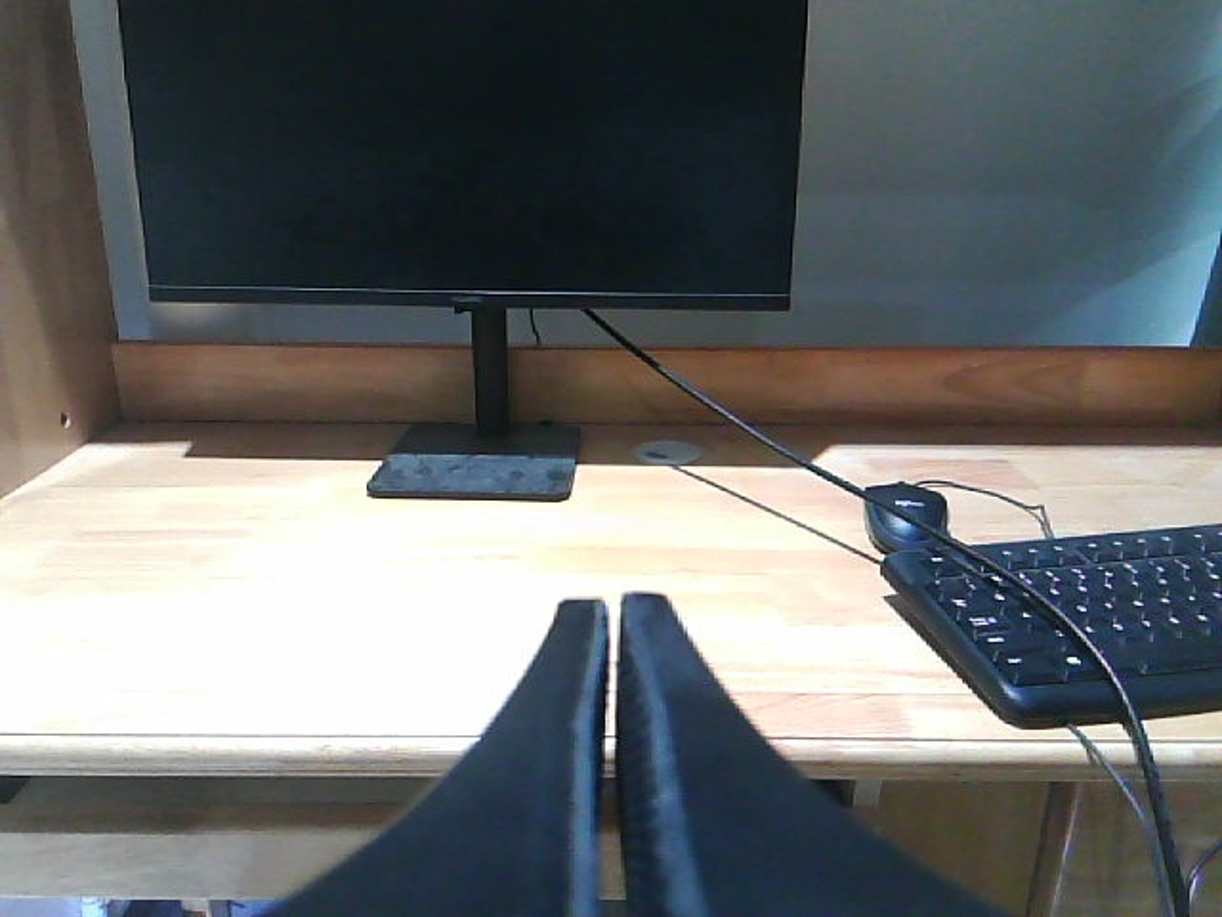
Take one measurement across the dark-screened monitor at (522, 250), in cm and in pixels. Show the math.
Physical size ≈ 54.4 cm
Opposite edges: (144, 250), (793, 250)
Size in pixels = 793 - 144 = 649 px
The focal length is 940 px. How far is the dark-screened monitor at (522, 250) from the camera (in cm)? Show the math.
Depth = focal length × physical size / size in pixels = 940 × 54.4 / 649 = 78.8 cm
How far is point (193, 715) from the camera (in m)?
0.529
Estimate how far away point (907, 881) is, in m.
0.063
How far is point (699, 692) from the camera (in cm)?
9.4
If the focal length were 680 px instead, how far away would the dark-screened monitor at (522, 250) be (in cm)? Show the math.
Depth = focal length × physical size / size in pixels = 680 × 54.4 / 649 = 57.0 cm
